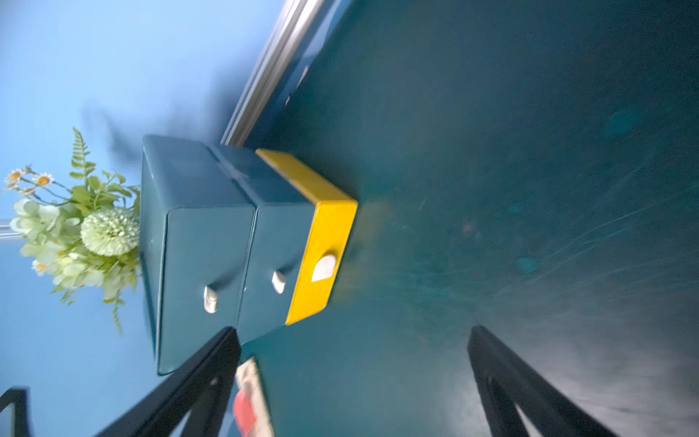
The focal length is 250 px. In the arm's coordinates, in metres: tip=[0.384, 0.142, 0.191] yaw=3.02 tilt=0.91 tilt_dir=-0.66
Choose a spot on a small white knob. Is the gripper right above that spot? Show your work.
Small white knob: pixel (324, 270)
Going straight down, the gripper lands at: (508, 267)
Error right in the picture ≈ -0.215 m
Error up in the picture ≈ -0.040 m
Picture right, in the arm's axes = (cos(yaw), sin(yaw)) = (cos(3.02), sin(3.02)) = (-0.993, 0.121)
Picture up, in the arm's axes = (-sin(yaw), cos(yaw)) = (-0.121, -0.993)
Move = error right × picture right + error up × picture up = -0.215 × (-0.993, 0.121) + (-0.040) × (-0.121, -0.993) = (0.218, 0.014) m
Target = tip + move = (0.384, 0.142) + (0.218, 0.014) = (0.602, 0.156) m
Distance to move = √(0.218² + 0.014²) = 0.218 m
Lined up (within 0.02 m)? 0.218 ≥ 0.02, so no
